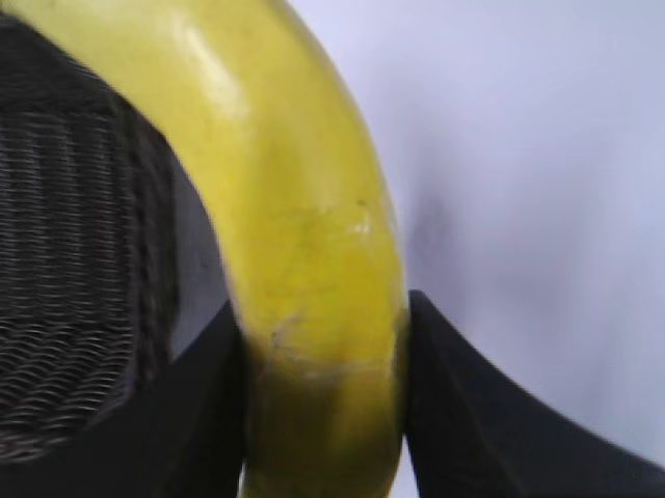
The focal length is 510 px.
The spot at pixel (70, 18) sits 8.0 cm from the camera.
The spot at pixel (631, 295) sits 28.5 cm from the camera.
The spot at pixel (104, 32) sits 8.0 cm from the camera.
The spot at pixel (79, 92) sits 26.4 cm from the camera.
